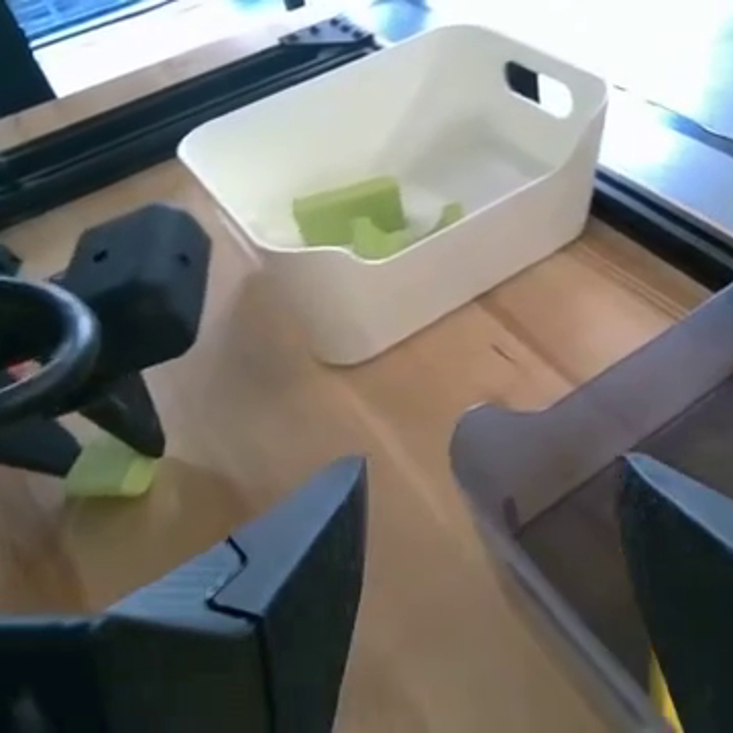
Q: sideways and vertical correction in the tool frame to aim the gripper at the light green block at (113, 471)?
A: 15.3 cm left, then 8.8 cm down
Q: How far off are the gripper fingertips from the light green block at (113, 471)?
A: 23.7 cm
